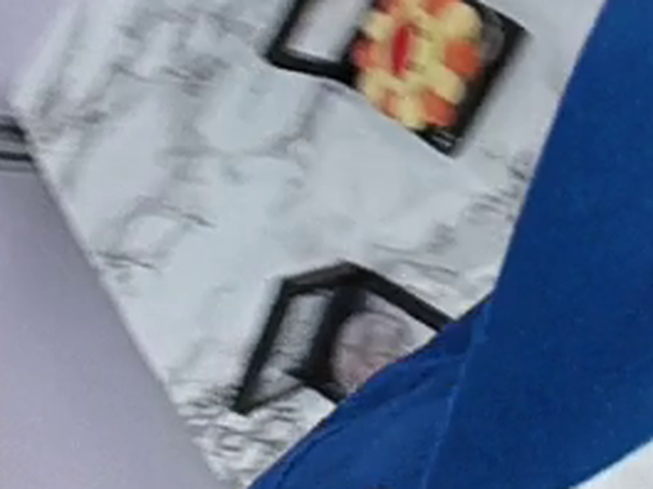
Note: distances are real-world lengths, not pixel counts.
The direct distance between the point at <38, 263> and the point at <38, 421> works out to 14 centimetres.
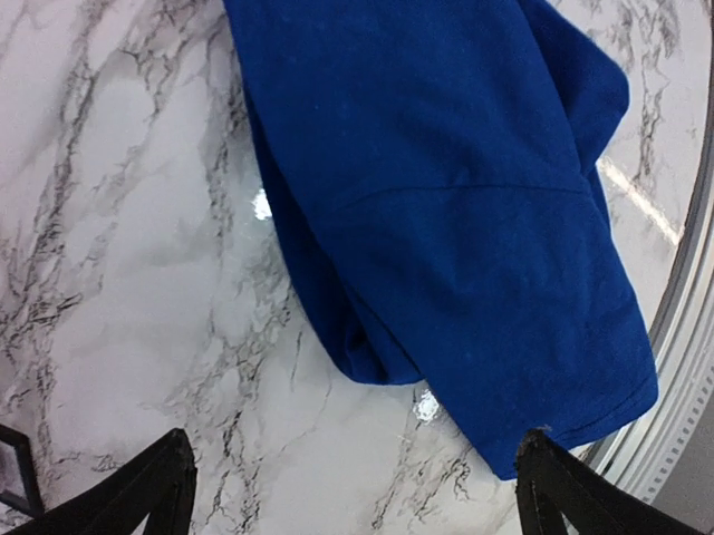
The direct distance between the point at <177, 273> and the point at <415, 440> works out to 16 centimetres.
